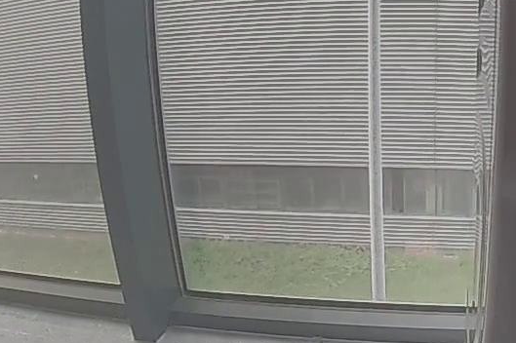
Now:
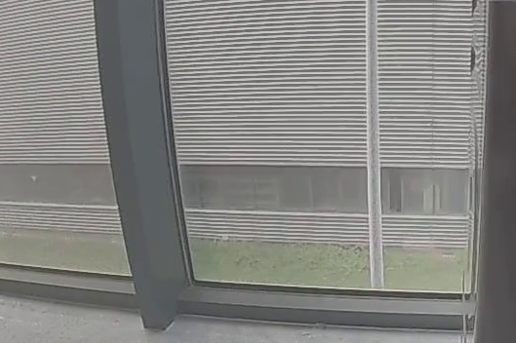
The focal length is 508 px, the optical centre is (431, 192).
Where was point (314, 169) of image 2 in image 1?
[312, 175]
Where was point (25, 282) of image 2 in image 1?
[16, 288]
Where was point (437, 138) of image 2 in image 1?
[440, 139]
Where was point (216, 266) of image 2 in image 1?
[213, 270]
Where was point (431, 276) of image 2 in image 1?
[434, 279]
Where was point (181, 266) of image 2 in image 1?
[173, 275]
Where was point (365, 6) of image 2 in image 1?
[366, 5]
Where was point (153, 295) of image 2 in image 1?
[143, 305]
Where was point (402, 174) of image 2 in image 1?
[404, 175]
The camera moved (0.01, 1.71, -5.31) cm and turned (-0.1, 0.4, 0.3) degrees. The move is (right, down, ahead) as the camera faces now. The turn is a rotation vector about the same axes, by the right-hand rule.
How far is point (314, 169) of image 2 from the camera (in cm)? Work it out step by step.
Same point in image 1: (312, 175)
Lens distortion: small
With the camera's turn undone = (312, 175) rotated by (0.1, -0.4, -0.3) degrees = (308, 175)
Parallax in x = 308 - 314 = -6 px, too small to triangulate
Depth ≈ 115.5 cm
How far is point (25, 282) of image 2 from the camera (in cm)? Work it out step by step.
Same point in image 1: (16, 288)
Lens distortion: too large to triangulate
Depth ≈ 122.7 cm
